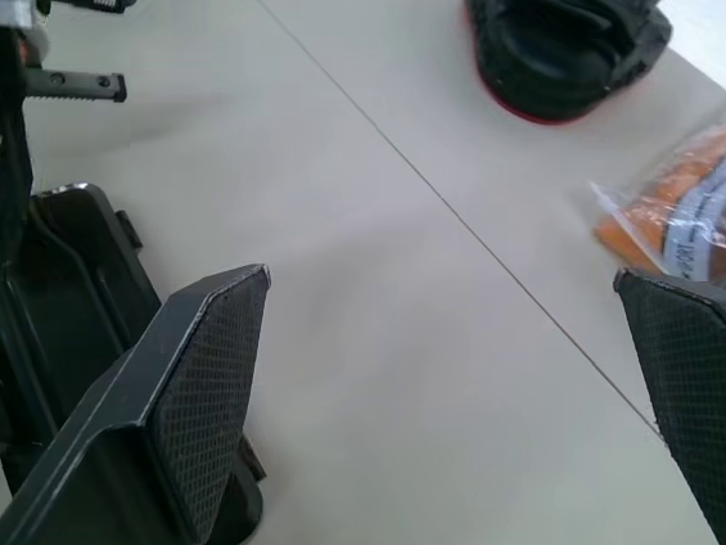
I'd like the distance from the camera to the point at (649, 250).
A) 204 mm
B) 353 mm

B)

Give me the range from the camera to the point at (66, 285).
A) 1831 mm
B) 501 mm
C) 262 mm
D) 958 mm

C)

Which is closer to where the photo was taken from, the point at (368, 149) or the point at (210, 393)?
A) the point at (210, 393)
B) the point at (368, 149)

A)

